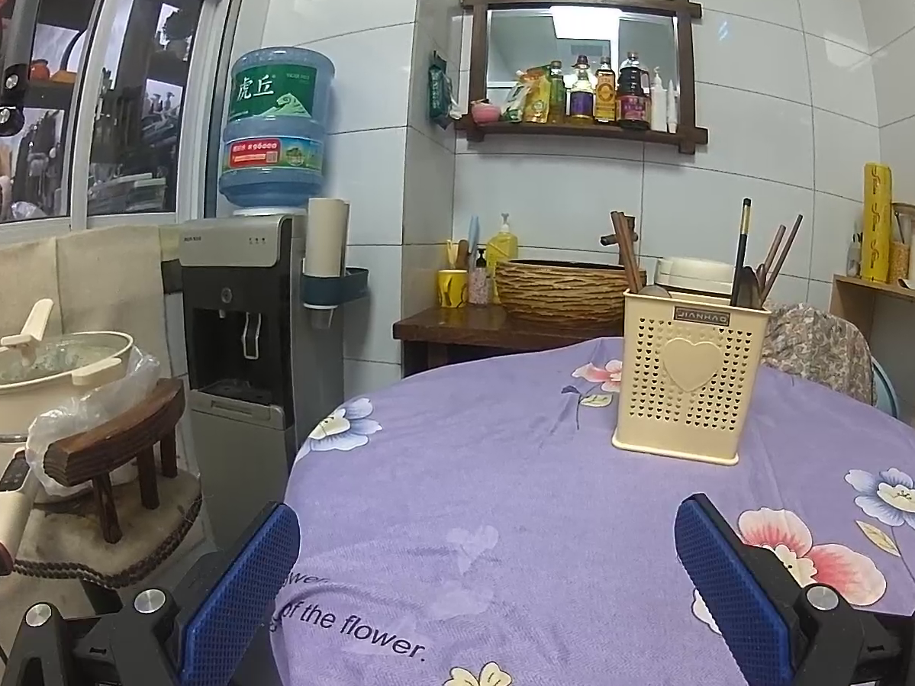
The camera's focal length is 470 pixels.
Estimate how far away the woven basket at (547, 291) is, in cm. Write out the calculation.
Physical span ≈ 13.2 cm
Edge pixels: (558, 320), (561, 262)
Span in the image = √((561 - 558)² + (320 - 262)²) = 58 px
Depth = focal length · physical span / span in the image = 470 · 13.2 / 58 = 107.0 cm
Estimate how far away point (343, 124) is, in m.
1.046
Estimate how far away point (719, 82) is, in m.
1.156
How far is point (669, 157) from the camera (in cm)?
126.4
